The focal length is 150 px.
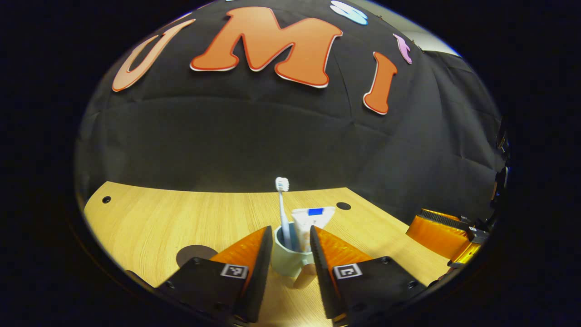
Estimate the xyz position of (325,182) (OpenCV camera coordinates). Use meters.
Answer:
(0.146, 0.073, 0.587)

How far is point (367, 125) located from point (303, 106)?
280mm

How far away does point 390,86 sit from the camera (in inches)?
14.59

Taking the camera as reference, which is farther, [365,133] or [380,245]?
[365,133]

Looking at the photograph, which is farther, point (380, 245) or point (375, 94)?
point (375, 94)

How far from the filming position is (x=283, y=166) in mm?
466

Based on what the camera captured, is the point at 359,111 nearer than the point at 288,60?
No

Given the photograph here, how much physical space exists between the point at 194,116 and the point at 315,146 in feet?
1.236

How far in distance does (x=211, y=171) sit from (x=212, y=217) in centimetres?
15.4

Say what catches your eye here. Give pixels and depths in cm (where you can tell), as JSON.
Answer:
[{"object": "white toothbrush", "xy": [283, 204]}, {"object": "dark round coaster", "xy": [195, 254], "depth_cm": 20.2}, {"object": "white toothpaste tube", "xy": [312, 220]}, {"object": "pale green cup", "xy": [286, 261]}, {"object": "wooden desktop", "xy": [150, 223]}]

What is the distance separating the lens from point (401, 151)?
0.480m

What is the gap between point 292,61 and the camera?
0.284 meters

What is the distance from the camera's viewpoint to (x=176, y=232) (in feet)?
0.797

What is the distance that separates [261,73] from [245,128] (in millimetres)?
172

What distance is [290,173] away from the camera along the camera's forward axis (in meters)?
0.490

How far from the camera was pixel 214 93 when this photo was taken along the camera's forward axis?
11.01 inches

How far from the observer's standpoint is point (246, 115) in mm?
342

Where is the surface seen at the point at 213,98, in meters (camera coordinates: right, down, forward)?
(-0.191, -0.192, 0.284)
